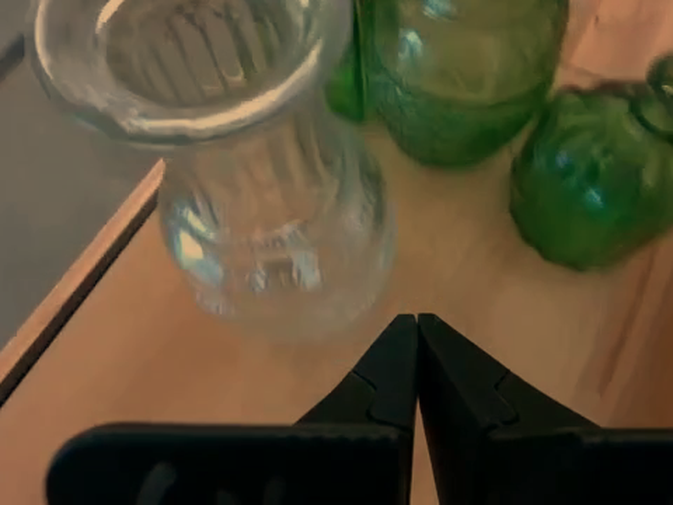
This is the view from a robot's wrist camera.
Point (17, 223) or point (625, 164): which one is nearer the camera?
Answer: Point (625, 164)
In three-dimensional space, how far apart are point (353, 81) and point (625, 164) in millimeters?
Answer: 112 mm
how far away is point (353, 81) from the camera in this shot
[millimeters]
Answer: 195 mm
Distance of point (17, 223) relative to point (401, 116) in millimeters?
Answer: 1402 mm
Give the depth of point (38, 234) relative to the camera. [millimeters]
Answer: 1263 mm
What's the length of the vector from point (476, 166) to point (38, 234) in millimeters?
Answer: 1355 mm
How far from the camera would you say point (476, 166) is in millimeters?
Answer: 203 mm
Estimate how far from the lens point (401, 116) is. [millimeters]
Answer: 181 mm
